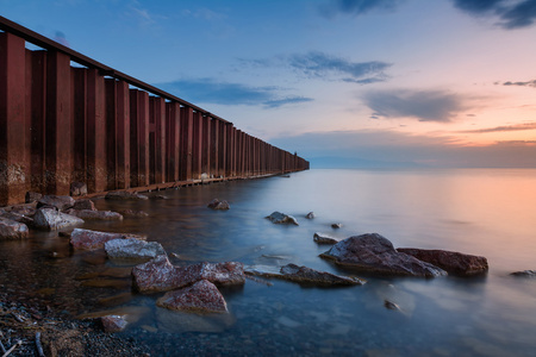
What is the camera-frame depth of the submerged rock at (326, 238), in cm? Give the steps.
Edge pixels: (313, 234), (338, 242)
Physical size across the line of sight ≈ 33.4 cm
Apparent size = √((338 - 313)² + (242 - 234)²) = 26 px
Focal length ≈ 330 px
Distance from the camera = focal length · physical size / apparent size = 330 · 33.4 / 26 = 423.9 cm
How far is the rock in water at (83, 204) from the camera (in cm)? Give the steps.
Edge pixels: (73, 207), (96, 208)
Physical size across the line of sight ≈ 36.8 cm
Apparent size = √((96 - 73)² + (208 - 207)²) = 23 px
Distance from the camera = focal length · physical size / apparent size = 330 · 36.8 / 23 = 528.0 cm
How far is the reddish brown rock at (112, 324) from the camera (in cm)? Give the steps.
Edge pixels: (101, 325), (127, 321)
Physical size across the line of sight ≈ 14.6 cm
Apparent size = √((127 - 101)² + (325 - 321)²) = 26 px
Distance from the camera = focal length · physical size / apparent size = 330 · 14.6 / 26 = 185.3 cm
